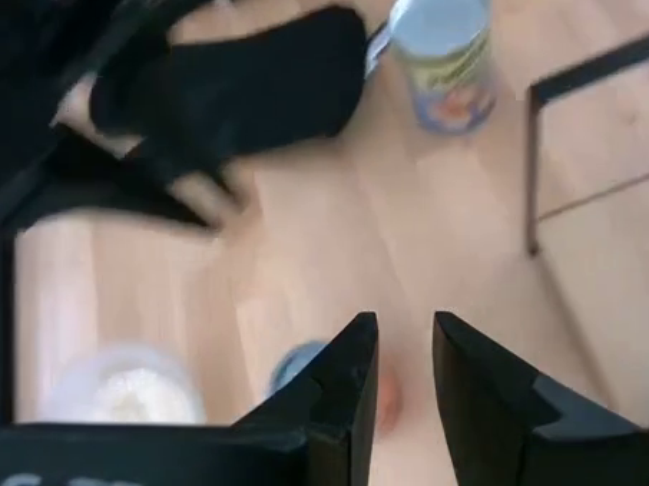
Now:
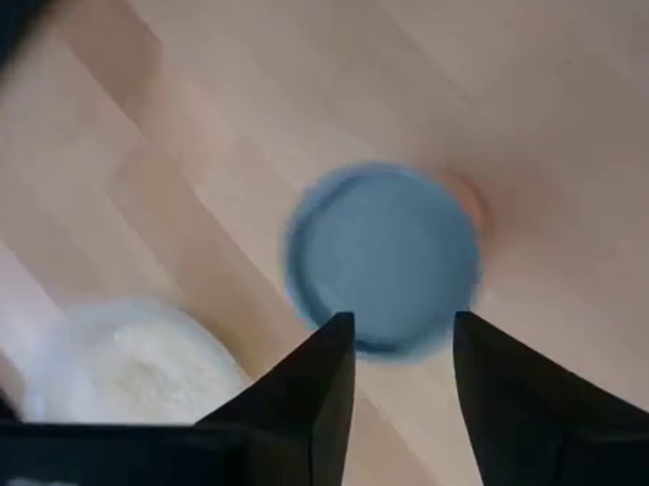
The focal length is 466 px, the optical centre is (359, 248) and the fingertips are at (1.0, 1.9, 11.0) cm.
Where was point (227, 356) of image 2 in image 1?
[202, 414]
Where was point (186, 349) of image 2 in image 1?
[175, 400]
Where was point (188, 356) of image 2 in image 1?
[173, 405]
